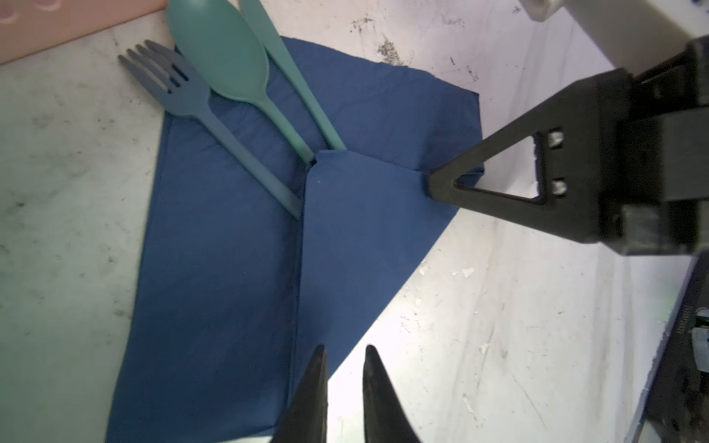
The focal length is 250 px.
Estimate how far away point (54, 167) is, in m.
0.109
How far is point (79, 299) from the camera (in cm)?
10.6
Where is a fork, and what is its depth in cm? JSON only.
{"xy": [183, 93], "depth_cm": 11.7}
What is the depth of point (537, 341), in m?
0.181
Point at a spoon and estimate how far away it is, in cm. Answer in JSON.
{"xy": [218, 42], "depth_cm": 12.3}
